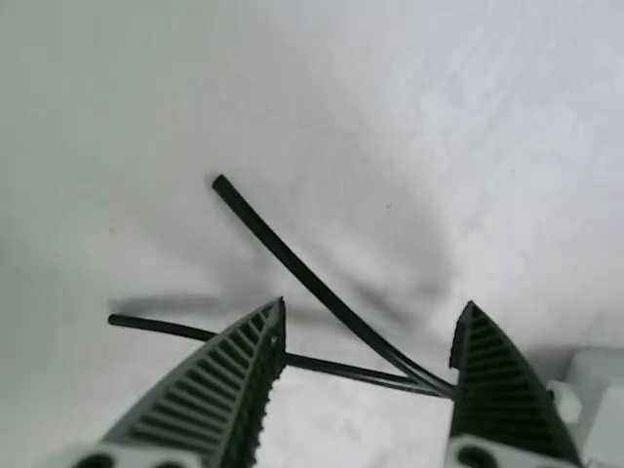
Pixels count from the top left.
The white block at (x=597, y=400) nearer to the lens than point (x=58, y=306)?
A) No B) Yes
B)
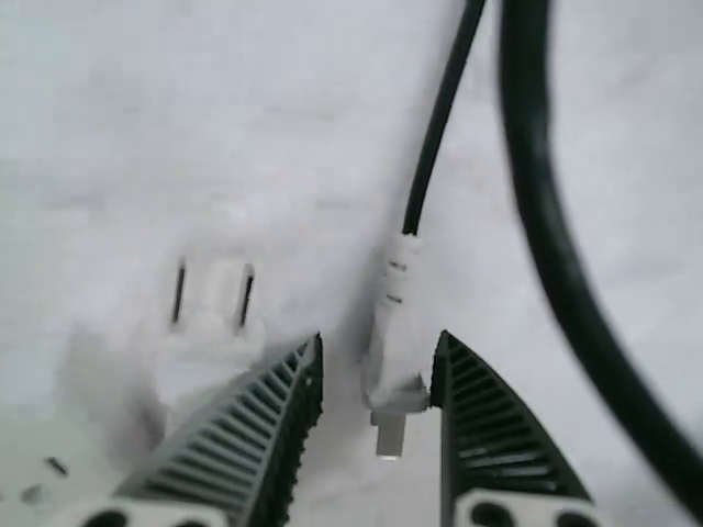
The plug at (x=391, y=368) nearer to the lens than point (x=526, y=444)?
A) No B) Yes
A)
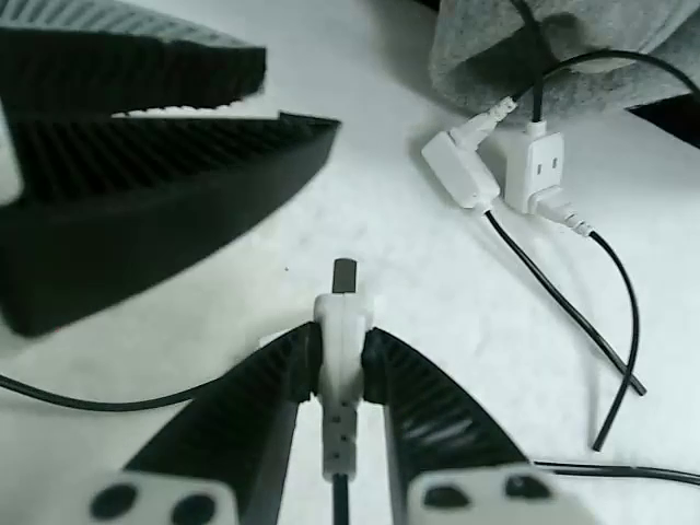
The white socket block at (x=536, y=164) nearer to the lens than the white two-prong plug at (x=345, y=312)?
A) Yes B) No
B)
